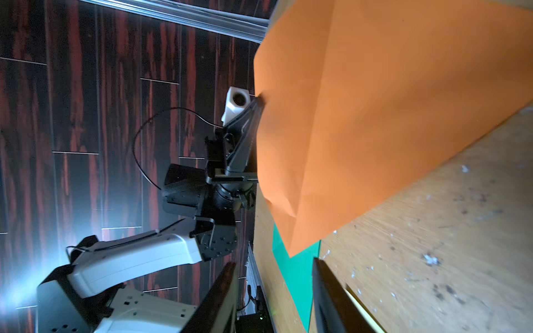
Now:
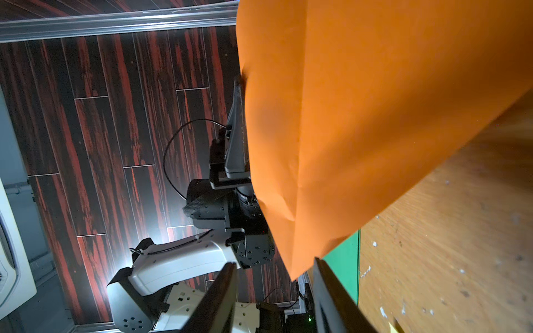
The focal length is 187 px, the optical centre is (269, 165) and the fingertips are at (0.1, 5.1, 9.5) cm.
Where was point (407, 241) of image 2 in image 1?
[360, 223]
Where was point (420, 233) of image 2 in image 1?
[368, 216]
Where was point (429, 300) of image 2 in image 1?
[371, 260]
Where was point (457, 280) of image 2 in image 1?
[389, 241]
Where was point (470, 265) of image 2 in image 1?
[396, 230]
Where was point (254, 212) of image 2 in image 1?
[227, 205]
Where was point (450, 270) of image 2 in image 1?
[385, 236]
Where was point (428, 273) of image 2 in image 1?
[372, 242]
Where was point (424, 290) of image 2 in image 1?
[368, 255]
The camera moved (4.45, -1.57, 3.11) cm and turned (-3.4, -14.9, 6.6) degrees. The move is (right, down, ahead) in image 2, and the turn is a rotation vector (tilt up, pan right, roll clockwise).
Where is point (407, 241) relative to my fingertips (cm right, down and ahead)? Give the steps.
Same point in image 1: (360, 223)
Lens distortion: small
Without the rotation = (360, 223) rotated by (3.4, 14.9, -6.6) degrees = (435, 205)
Shift in y = 205 - 241 = -36 px
Pixels from centre = 205 - 165 = 40 px
Depth = (focal length × move down - pixels from centre × move ahead) / shift = (187 × (-1.57) - 40 × 3.11) / (-36) = (-293.59 - 124.4) / (-36) = -417.99 / (-36) = 11.6 cm
Right of the camera ≈ 8.6 cm
Down from the camera ≈ 4.4 cm
Offset = (right, down, depth) - fingertips = (8.6, 4.4, 11.6) - (0.1, 5.1, 9.5) = (8.5, -0.7, 2.1) cm
If I closed now, would that point be between the fingertips? no
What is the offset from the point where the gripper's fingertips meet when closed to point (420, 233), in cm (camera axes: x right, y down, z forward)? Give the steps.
Same point in image 1: (368, 216)
Lens distortion: small
Without the rotation = (368, 216) rotated by (3.4, 14.9, -6.6) degrees = (446, 196)
Shift in y = 196 - 233 = -37 px
Pixels from centre = 196 - 165 = 31 px
Depth = (focal length × move down - pixels from centre × move ahead) / shift = (187 × (-1.57) - 31 × 3.11) / (-37) = (-293.59 - 96.41) / (-37) = -390 / (-37) = 10.5 cm
Right of the camera ≈ 8.5 cm
Down from the camera ≈ 3.6 cm
Offset = (right, down, depth) - fingertips = (8.5, 3.6, 10.5) - (0.1, 5.1, 9.5) = (8.4, -1.5, 1.0) cm
If I closed now, would that point be between the fingertips? no
